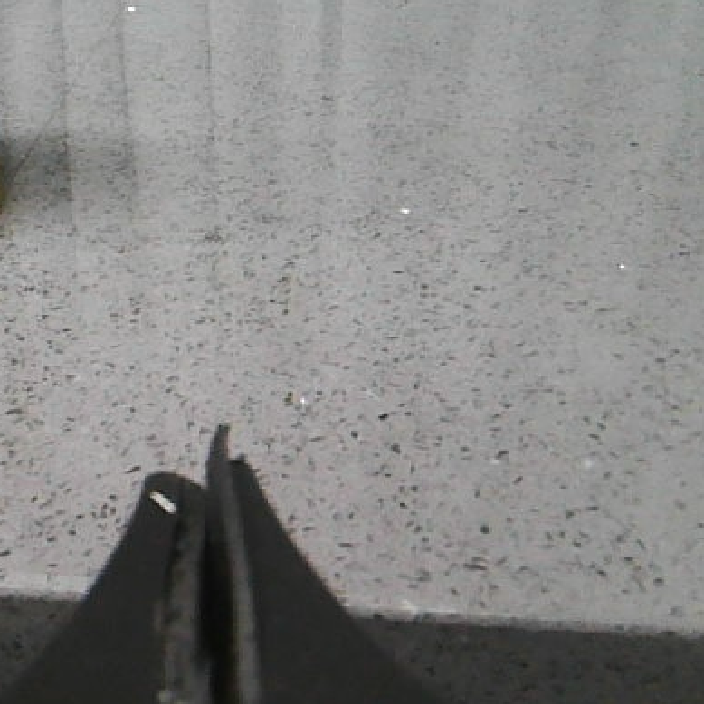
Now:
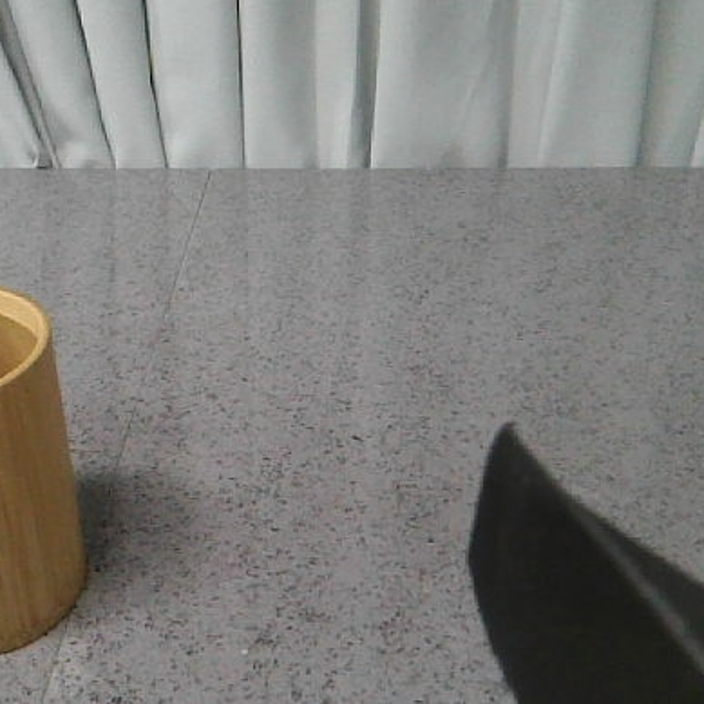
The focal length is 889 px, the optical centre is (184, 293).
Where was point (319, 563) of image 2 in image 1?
[280, 183]
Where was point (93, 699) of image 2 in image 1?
[0, 290]
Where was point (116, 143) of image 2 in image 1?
out of view
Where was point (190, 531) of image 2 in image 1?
[128, 168]
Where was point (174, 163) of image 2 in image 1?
out of view
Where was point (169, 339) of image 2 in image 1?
[112, 46]
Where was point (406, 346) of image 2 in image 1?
[383, 37]
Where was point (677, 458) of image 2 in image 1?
[698, 92]
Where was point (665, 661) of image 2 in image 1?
on the gripper
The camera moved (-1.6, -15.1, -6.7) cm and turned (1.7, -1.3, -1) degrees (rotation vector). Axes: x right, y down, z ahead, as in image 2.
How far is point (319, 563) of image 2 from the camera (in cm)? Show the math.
Same point in image 1: (280, 183)
Lens distortion: small
Corrected for the turn = (280, 183) rotated by (-1.7, 1.3, 1) degrees = (302, 211)
Shift in y = 211 - 563 = -352 px
Pixels from centre = 211 - 293 = -82 px
Depth = (focal length * move down - pixels from centre * move ahead) / shift = (889 * (-15.1) - (-82) * (-6.7)) / (-352) = (-13423.9 - 549.4) / (-352) = -13973.3 / (-352) = 39.7 cm
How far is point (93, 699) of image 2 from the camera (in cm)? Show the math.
Same point in image 1: (0, 290)
Lens distortion: small
Corrected for the turn = (0, 290) rotated by (-1.7, 1.3, 1) degrees = (21, 313)
Shift in y = 313 - 699 = -386 px
Pixels from centre = 313 - 293 = 20 px
Depth = (focal length * move down - pixels from centre * move ahead) / shift = (889 * (-15.1) - 20 * (-6.7)) / (-386) = (-13423.9 - (-134)) / (-386) = -13289.9 / (-386) = 34.4 cm
